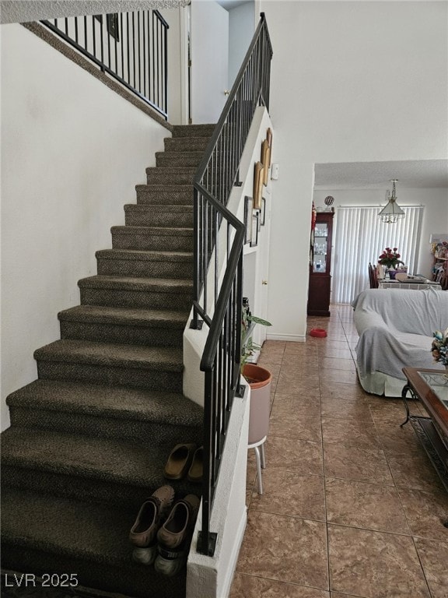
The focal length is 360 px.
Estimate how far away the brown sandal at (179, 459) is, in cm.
177.6
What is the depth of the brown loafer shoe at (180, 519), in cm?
150.4
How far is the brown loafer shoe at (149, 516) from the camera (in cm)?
155.7
